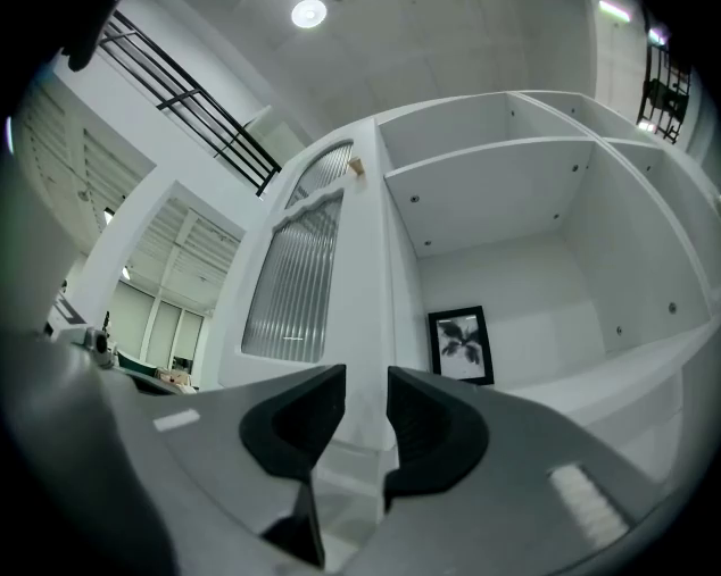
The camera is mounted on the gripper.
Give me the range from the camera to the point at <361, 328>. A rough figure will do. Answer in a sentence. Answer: I'd estimate 13 cm.
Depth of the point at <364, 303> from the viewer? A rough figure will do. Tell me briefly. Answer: Approximately 14 cm.
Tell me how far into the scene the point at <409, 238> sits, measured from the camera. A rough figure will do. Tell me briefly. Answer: Estimated at 34 cm.
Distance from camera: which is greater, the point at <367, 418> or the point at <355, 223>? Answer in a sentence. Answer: The point at <355, 223> is further.
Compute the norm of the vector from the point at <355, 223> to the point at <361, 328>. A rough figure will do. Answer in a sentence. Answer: My estimate is 12 cm.
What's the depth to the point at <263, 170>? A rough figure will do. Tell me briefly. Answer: Depth: 175 cm.
